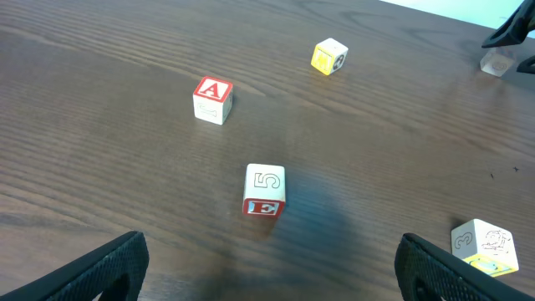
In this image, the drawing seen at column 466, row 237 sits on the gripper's right.
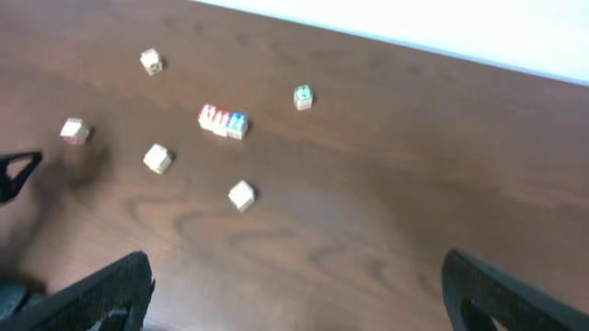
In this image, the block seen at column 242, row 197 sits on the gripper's left.
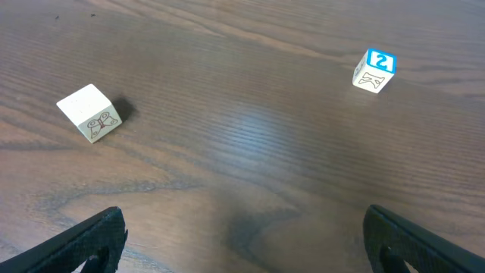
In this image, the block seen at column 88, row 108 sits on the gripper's left.
